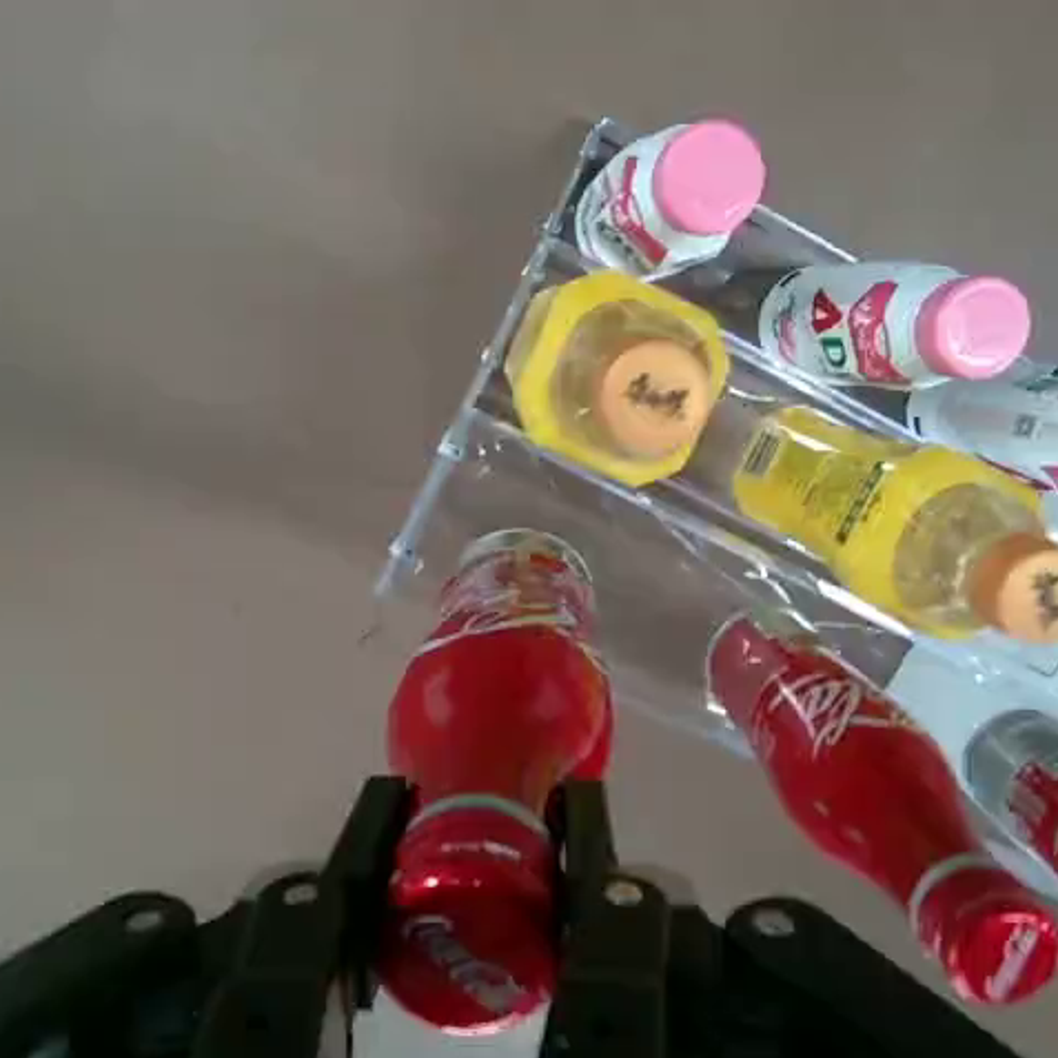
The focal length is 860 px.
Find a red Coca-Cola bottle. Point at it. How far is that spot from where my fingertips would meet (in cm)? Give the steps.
Where the fingertips would meet: at (488, 824), depth ~ 15.6 cm
Red Coca-Cola bottle: at (857, 775), depth ~ 25.0 cm
Forward = object depth - fingertip depth = 25.0 - 15.6 = 9.4 cm
Right of the fingertips ~ 10.2 cm
Down from the fingertips ~ 1.7 cm
Distance = sqrt(forward**2 + right**2 + down**2) = sqrt(9.4**2 + 10.2**2 + 1.7**2) = 14.0 cm
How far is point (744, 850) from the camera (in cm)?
60.3
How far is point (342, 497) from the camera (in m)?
0.533
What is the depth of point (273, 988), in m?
0.083
